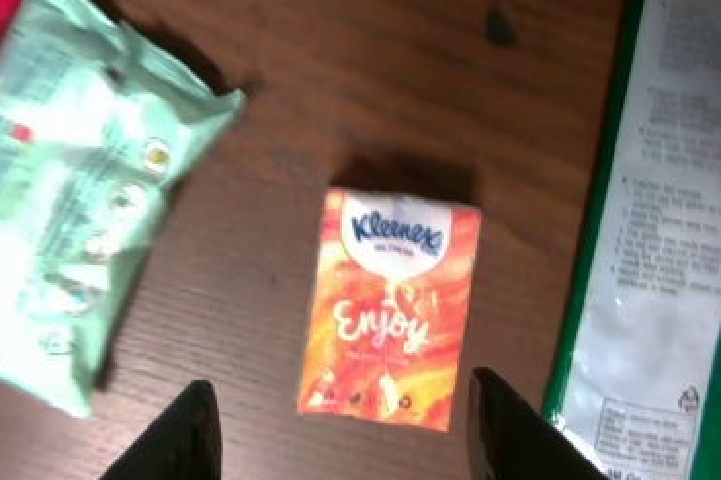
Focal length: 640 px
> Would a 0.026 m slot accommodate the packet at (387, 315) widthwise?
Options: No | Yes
No
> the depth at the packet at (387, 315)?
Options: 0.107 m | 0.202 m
0.202 m
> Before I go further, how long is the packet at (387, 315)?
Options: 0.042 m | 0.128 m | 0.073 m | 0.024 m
0.073 m
